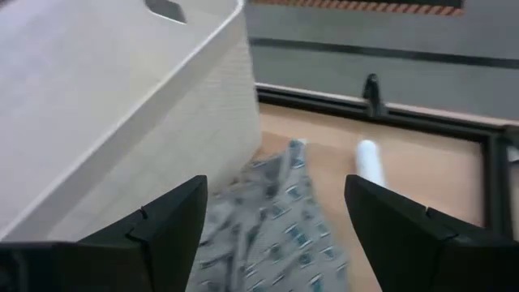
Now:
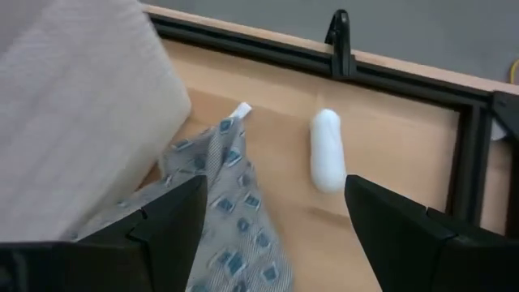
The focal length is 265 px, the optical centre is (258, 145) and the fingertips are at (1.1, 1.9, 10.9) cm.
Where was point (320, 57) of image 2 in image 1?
[359, 106]
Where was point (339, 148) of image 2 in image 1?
[379, 168]
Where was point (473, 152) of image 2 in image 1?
[496, 171]
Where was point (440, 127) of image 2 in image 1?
[465, 154]
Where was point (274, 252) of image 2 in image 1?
[331, 239]
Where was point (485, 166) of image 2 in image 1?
[508, 184]
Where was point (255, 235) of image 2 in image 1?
[317, 224]
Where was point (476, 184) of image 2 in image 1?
[503, 197]
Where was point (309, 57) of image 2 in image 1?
[350, 106]
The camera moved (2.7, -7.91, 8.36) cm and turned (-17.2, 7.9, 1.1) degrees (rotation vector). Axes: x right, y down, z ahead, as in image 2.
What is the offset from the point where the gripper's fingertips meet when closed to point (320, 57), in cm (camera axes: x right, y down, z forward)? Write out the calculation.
In image 1: (359, 106)
Lens distortion: small
Corrected for the turn = (359, 106) rotated by (17.2, -7.9, -1.1) degrees = (325, 20)
Shift in y = 20 - 57 = -37 px
Pixels from centre = 20 - 145 = -125 px
Depth = (focal length * move down - pixels from centre * move ahead) / shift = (265 * (-7.91) - (-125) * 8.36) / (-37) = (-2096.15 - (-1045)) / (-37) = -1051.15 / (-37) = 28.4 cm
Right of the camera = (x - centre x) * depth / focal length = (320 - 258) * 28.4 / 265 = 6.6 cm
Down from the camera = (y - centre y) * depth / focal length = (57 - 145) * 28.4 / 265 = -9.4 cm
Offset = (right, down, depth) - fingertips = (6.6, -9.4, 28.4) - (1.1, 1.9, 10.9) = (5.5, -11.3, 17.5) cm
Between the fingers? no
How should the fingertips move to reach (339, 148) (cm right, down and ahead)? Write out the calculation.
In image 1: (379, 168)
Lens distortion: small
Corrected for the turn = (379, 168) rotated by (17.2, -7.9, -1.1) degrees = (339, 86)
Shift in y = 86 - 148 = -62 px
Pixels from centre = 86 - 145 = -59 px
Depth = (focal length * move down - pixels from centre * move ahead) / shift = (265 * (-7.91) - (-59) * 8.36) / (-62) = (-2096.15 - (-493.24)) / (-62) = -1602.91 / (-62) = 25.9 cm
Right of the camera = (x - centre x) * depth / focal length = (339 - 258) * 25.9 / 265 = 7.9 cm
Down from the camera = (y - centre y) * depth / focal length = (148 - 145) * 25.9 / 265 = 0.3 cm
Offset = (right, down, depth) - fingertips = (7.9, 0.3, 25.9) - (1.1, 1.9, 10.9) = (6.8, -1.6, 15.0) cm
Between the fingers? no
